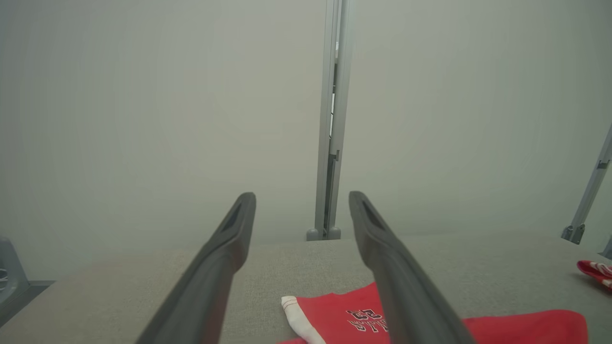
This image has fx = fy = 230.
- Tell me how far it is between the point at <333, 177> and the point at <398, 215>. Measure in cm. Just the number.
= 27.4
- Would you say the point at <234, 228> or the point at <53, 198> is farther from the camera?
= point at <53, 198>
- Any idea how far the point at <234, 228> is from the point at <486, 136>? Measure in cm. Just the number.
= 91.6
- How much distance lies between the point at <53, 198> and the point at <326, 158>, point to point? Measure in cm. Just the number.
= 80.6
